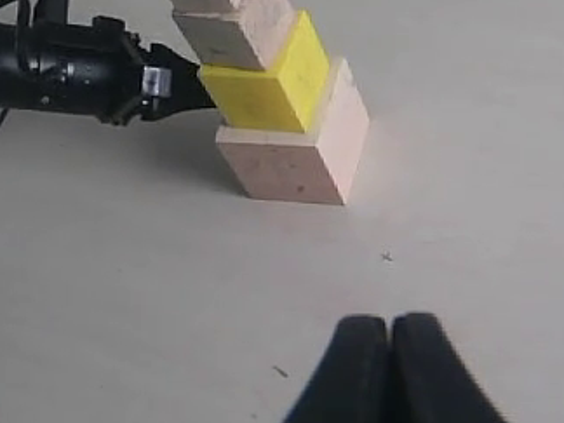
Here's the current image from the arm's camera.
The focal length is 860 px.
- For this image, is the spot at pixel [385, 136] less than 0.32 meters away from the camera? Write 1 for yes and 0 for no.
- 0
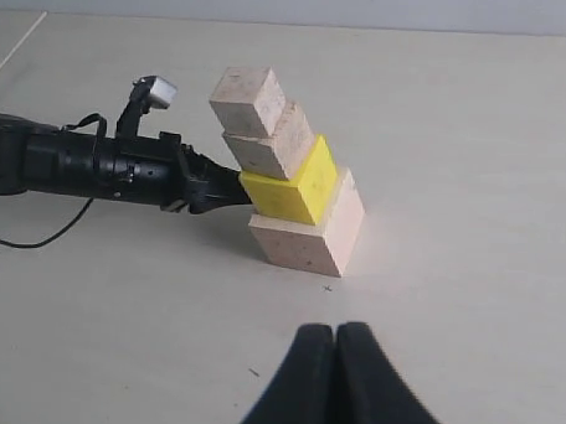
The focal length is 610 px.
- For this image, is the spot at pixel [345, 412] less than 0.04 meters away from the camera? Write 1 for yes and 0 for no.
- 0
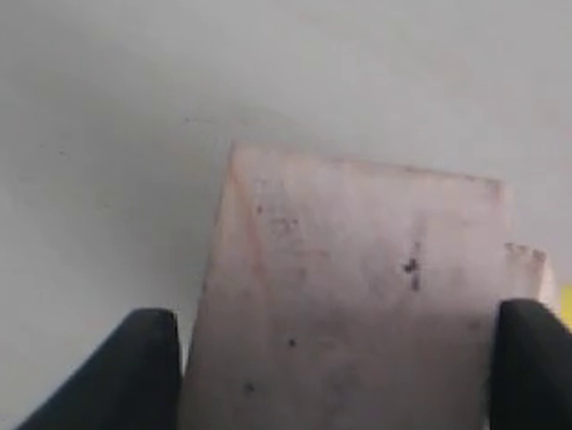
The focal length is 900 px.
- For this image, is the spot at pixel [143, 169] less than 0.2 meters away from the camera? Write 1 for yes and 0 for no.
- 0
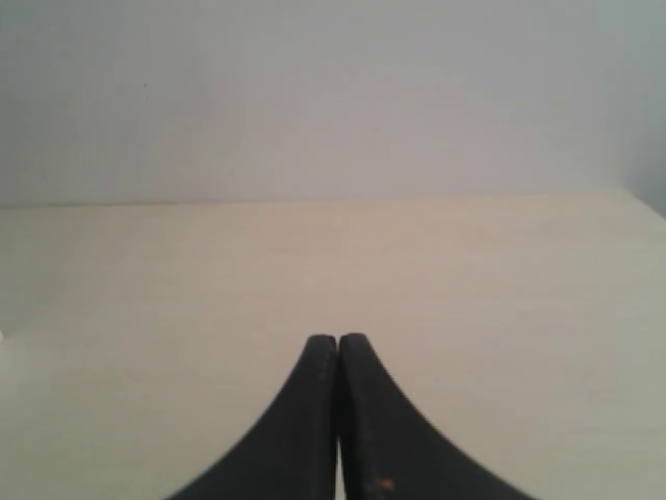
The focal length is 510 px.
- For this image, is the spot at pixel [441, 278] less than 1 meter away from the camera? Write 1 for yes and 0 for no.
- 1
